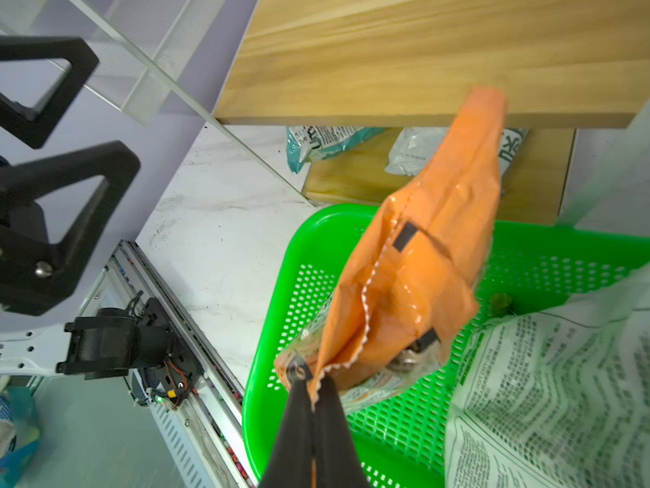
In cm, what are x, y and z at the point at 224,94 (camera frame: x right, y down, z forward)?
(-9.6, -13.2, 25.3)

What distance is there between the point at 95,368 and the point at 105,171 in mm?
368

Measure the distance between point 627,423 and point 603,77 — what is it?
0.442ft

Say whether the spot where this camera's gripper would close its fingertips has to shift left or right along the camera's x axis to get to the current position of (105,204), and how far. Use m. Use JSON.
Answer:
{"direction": "left", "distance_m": 0.101}

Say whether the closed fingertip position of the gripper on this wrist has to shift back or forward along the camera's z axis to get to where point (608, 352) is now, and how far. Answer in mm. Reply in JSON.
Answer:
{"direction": "forward", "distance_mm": 28}

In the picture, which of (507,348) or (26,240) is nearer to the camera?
(26,240)

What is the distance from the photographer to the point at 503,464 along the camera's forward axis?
0.537ft

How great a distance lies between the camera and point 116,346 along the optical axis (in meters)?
0.375

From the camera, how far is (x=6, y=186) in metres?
0.095

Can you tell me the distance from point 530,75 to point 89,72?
25.5 cm

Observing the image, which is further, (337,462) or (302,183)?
(302,183)

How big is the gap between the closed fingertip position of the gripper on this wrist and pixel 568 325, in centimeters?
15.1

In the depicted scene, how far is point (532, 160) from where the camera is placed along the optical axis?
29.3cm

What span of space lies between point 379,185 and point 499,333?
0.205m

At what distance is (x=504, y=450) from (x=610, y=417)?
62mm

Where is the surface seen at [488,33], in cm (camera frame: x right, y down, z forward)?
(9.1, -11.0, 15.7)

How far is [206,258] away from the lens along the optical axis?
1.656ft

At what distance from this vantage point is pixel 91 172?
112mm

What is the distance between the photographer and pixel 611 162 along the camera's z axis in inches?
5.68

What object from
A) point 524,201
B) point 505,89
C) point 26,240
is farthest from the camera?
point 524,201

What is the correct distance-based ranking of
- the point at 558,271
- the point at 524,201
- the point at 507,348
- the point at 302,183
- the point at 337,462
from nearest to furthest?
the point at 337,462 → the point at 507,348 → the point at 558,271 → the point at 524,201 → the point at 302,183

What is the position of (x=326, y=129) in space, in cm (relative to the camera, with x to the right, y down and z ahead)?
(0.0, -13.1, 33.3)

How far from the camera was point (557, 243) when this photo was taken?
217 mm

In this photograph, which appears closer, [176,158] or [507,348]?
[507,348]

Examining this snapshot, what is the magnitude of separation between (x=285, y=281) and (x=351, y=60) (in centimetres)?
20.3

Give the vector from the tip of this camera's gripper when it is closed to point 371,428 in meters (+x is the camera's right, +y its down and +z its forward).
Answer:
(0.057, 0.145, 0.220)

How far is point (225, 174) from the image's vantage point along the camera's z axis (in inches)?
21.58
